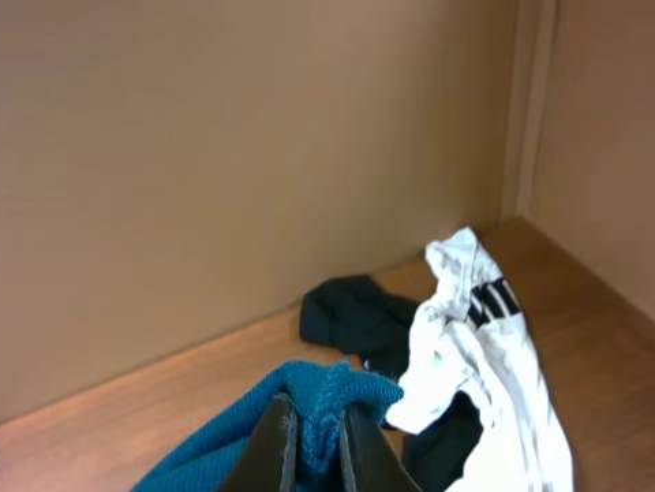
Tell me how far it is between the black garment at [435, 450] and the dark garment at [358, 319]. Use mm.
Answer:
247
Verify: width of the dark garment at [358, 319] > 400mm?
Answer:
nope
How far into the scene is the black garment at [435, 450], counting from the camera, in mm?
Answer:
550
